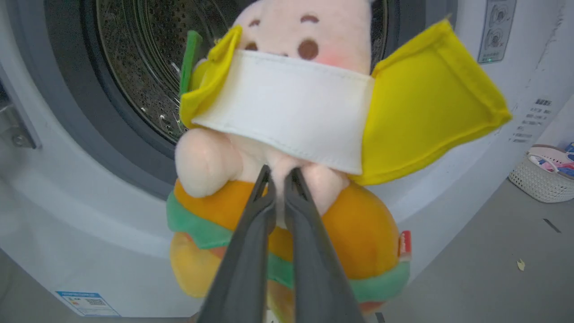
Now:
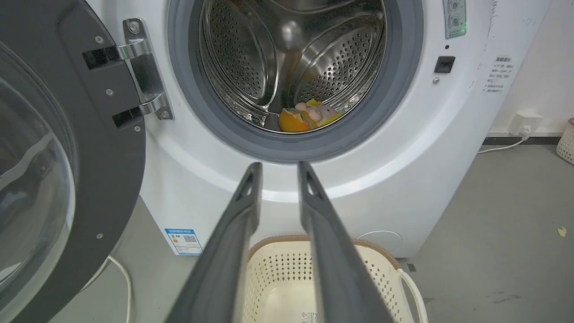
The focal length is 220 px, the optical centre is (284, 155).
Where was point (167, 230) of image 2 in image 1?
[59, 293]
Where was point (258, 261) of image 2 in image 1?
out of view
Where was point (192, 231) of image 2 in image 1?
[96, 295]
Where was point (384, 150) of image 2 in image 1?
hidden
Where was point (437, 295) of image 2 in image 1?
out of view
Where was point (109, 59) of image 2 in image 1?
out of view
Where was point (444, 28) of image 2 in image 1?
[479, 48]
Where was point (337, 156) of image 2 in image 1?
hidden
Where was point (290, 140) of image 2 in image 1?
hidden
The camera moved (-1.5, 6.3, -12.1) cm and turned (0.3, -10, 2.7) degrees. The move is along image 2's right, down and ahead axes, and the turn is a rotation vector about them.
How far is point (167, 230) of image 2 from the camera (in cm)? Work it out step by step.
Match in image 1: (59, 293)
Lens distortion: too large to triangulate
Depth ≈ 50.3 cm
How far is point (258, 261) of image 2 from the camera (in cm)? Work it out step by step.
Match in image 1: out of view, so can't triangulate
Depth ≈ 45.0 cm
